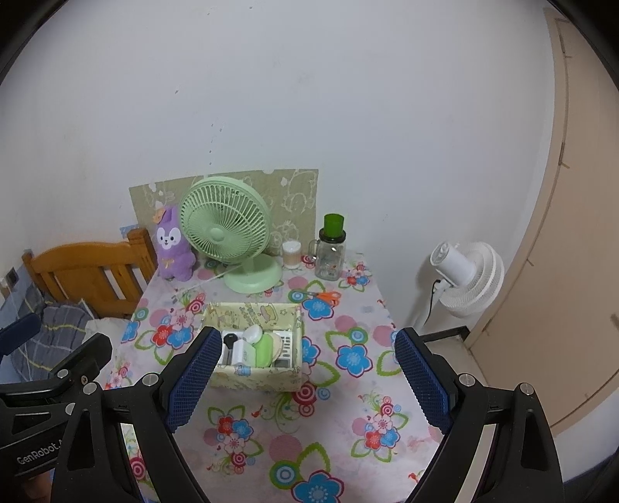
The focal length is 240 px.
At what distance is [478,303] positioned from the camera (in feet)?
2.074

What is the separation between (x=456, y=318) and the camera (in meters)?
1.236

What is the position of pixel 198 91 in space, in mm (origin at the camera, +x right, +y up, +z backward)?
(-287, 456, -453)

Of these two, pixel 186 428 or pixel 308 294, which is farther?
pixel 308 294

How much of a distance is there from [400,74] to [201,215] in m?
0.650

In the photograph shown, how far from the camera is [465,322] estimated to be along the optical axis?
4.247ft

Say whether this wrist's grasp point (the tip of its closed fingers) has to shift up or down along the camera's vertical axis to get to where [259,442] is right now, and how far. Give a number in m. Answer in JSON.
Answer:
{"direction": "down", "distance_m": 0.280}

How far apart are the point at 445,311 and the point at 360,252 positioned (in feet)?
2.424

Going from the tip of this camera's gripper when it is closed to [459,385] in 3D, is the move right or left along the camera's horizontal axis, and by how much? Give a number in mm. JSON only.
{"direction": "right", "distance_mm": 54}

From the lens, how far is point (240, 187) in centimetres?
43.6

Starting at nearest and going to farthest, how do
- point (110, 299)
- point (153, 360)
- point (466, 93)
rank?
point (153, 360), point (466, 93), point (110, 299)

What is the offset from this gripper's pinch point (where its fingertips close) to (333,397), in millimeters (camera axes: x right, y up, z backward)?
(49, -222, -284)

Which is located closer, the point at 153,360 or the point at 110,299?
the point at 153,360

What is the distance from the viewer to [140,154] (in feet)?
1.706

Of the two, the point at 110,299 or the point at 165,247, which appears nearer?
the point at 165,247

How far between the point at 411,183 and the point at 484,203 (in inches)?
15.50

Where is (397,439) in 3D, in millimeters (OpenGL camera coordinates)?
(167, -324, -330)

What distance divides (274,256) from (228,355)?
421mm

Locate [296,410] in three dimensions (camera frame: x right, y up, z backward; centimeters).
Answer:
(-2.2, -27.5, -39.0)

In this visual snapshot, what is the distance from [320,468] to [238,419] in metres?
0.177

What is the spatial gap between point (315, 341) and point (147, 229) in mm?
648

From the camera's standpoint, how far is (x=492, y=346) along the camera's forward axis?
104.9 cm

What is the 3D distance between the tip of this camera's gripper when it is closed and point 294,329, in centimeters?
36.2

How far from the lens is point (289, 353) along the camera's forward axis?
0.466 meters

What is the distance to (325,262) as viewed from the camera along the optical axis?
657mm

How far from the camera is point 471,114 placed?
21.18 inches

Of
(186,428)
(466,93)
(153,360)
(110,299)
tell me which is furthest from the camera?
(110,299)
